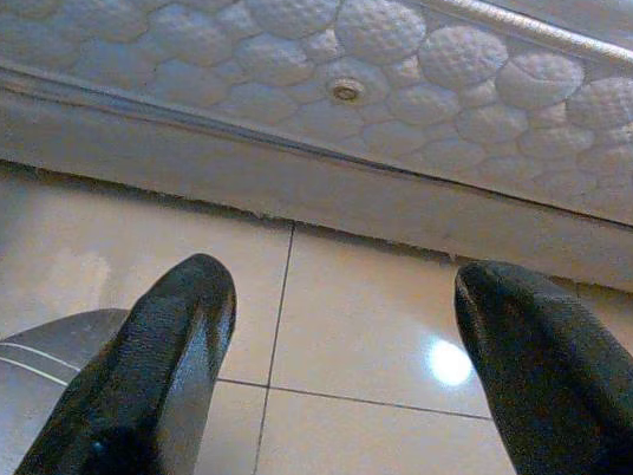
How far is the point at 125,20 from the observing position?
358mm

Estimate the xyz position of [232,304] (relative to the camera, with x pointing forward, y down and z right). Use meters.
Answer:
(0.099, 0.014, -0.018)

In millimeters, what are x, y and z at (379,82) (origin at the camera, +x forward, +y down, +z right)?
(400, -131, 53)

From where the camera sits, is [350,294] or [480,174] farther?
[350,294]

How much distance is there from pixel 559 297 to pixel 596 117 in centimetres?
42.0

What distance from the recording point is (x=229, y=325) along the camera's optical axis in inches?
3.95

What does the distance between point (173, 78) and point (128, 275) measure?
35.1 cm

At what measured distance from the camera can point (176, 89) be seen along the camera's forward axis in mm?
439

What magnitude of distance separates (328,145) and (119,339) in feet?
1.518

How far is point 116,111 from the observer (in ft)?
1.601

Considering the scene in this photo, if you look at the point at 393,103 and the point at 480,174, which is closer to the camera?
the point at 393,103

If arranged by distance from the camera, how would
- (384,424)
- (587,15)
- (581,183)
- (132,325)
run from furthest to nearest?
(384,424) > (581,183) > (587,15) > (132,325)

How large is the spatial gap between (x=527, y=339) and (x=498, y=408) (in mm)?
19

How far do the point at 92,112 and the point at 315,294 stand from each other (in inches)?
15.75

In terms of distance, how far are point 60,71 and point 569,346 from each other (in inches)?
19.12

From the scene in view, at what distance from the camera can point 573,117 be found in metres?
0.423

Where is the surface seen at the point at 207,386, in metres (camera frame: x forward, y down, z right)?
(0.084, 0.026, -0.019)

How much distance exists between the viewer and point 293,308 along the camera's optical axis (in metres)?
0.719

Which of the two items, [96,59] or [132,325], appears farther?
[96,59]

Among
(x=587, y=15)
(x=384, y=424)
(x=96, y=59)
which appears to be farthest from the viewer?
(x=384, y=424)

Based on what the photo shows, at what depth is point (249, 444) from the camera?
660 millimetres

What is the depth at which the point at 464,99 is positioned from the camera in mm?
412

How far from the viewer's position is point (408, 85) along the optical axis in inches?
15.83
